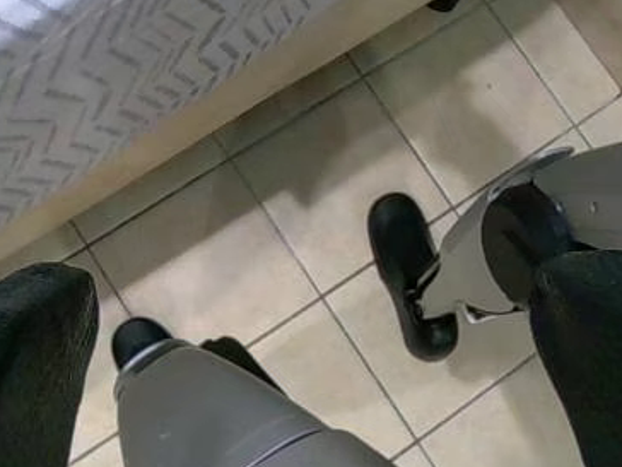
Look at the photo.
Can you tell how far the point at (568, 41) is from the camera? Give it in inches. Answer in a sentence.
From the viewpoint of this photo, the point at (568, 41) is 31.5 inches away.
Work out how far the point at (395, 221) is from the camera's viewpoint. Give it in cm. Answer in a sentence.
The z-distance from the camera to the point at (395, 221) is 74.0 centimeters.
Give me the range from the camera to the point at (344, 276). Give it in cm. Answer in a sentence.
The distance between the lens and the point at (344, 276) is 74.1 centimeters.
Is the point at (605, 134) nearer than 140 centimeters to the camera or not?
yes
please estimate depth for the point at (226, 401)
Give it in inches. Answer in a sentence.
The z-distance from the camera to the point at (226, 401) is 10.1 inches.
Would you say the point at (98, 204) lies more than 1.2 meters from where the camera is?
no
